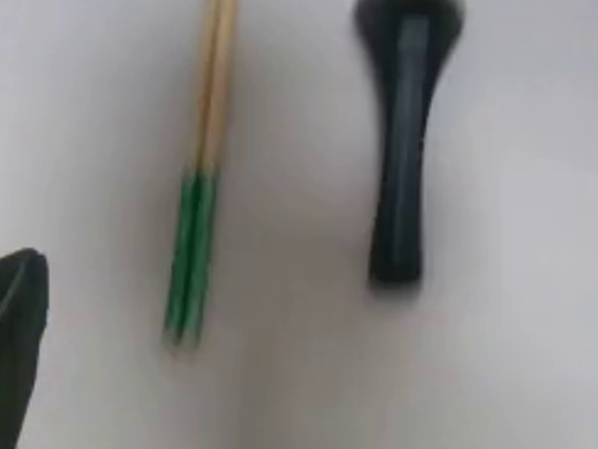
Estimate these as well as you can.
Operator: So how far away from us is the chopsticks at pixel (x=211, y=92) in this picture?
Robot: Approximately 34.8 cm
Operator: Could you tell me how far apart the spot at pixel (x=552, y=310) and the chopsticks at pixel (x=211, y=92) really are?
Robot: Approximately 16.9 cm
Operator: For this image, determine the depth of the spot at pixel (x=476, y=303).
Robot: Approximately 31.5 cm
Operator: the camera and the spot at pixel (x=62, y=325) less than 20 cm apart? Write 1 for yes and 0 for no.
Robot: 0
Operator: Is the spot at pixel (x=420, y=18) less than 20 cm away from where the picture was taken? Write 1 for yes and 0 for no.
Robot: 0
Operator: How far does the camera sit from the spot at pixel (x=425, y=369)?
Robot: Approximately 30.7 cm
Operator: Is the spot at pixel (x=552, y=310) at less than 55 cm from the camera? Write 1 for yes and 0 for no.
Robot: 1
